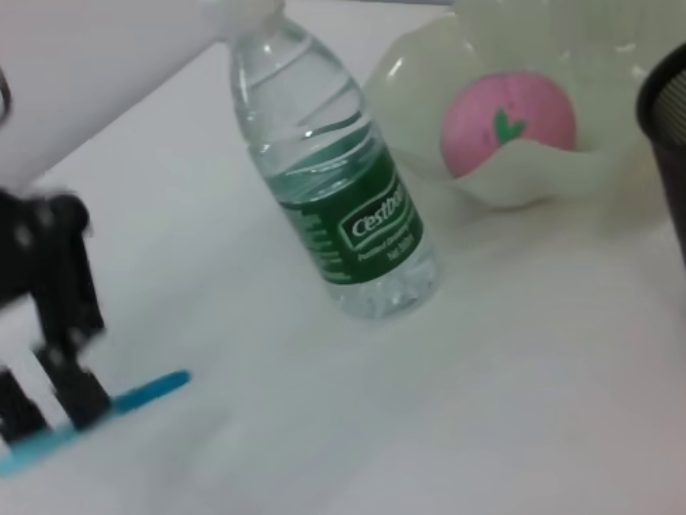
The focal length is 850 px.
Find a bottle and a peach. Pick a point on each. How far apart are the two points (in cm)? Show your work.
Bottle: at (333, 179), depth ≈ 36.5 cm
Peach: at (509, 116), depth ≈ 42.9 cm
Offset across the image ≈ 10.1 cm
Depth offset = 42.9 - 36.5 = 6.4 cm
Straight-line distance = √(offset across the image² + depth offset²) = √(10.1² + 6.4²) = 12.0 cm
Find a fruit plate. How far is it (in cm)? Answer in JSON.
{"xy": [607, 26], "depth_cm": 51.6}
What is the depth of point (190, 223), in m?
0.609
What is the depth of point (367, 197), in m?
0.374
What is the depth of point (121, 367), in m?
0.513
